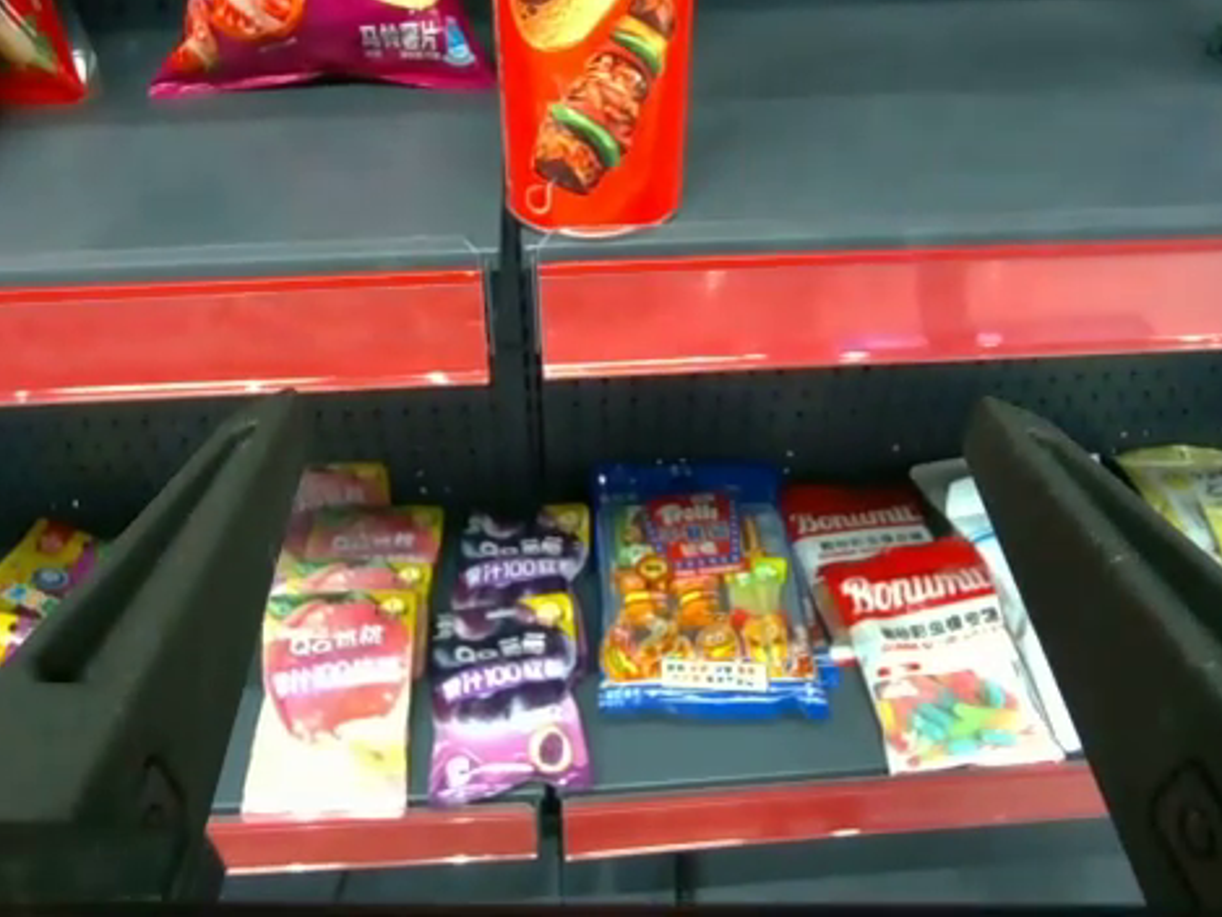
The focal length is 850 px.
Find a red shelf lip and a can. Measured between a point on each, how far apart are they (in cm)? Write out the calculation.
Red shelf lip: at (1132, 295), depth ≈ 29.7 cm
Can: at (592, 32), depth ≈ 25.6 cm
Gap in the image plane ≈ 20.3 cm
Depth gap = 29.7 - 25.6 = 4.1 cm
Distance = √(gap in the image plane² + depth gap²) = √(20.3² + 4.1²) = 20.7 cm
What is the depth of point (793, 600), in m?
0.66
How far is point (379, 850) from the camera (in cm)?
57.2
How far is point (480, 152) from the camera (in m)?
0.36
